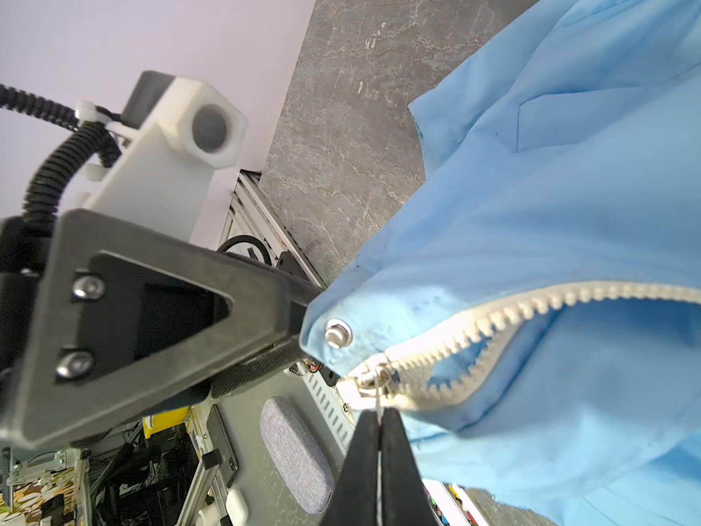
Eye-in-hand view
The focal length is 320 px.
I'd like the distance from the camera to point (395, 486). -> Approximately 6.5 centimeters.
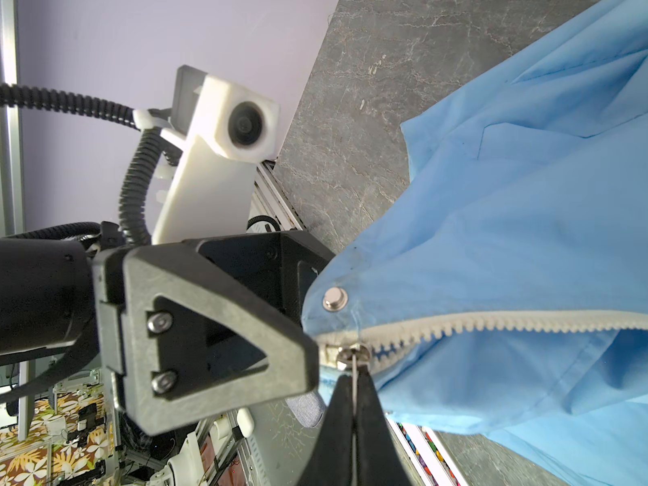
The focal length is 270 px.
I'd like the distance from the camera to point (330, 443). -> Approximately 6.5 centimeters.
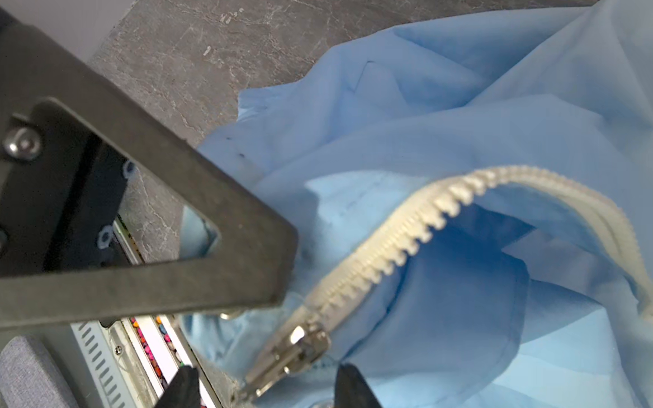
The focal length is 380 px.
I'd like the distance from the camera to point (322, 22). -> Approximately 44.3 centimeters.
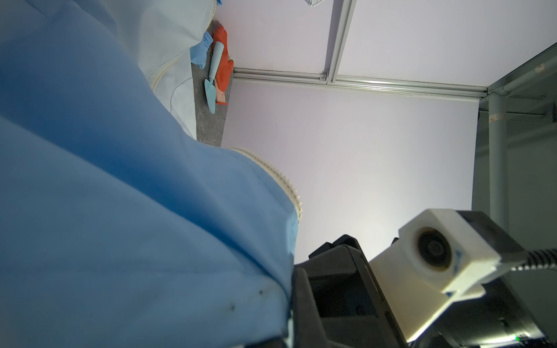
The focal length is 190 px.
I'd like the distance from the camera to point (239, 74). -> Approximately 80.2 centimeters.
